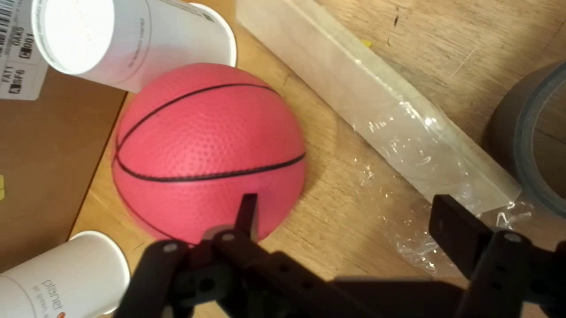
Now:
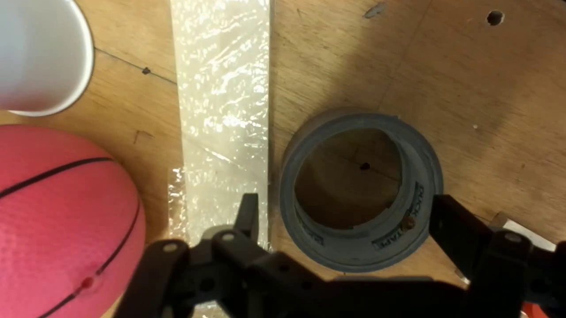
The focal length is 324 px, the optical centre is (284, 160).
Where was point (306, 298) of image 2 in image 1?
on the gripper
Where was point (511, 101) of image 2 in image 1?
out of view
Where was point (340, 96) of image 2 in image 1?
[497, 42]
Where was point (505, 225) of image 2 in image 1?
out of view
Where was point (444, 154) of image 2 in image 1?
out of view
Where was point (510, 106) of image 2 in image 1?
out of view
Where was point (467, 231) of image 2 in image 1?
on the gripper
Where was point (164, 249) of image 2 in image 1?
on the gripper
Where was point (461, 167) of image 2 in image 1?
out of view
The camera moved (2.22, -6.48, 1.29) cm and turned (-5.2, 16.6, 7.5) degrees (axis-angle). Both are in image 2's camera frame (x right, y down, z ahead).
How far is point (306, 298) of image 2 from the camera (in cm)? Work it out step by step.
Match in image 1: it moves with the camera, so can't triangulate
Depth by eye ≈ 8.0 cm
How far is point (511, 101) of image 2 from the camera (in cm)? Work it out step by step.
Match in image 1: out of view, so can't triangulate
Depth by eye ≈ 20.9 cm
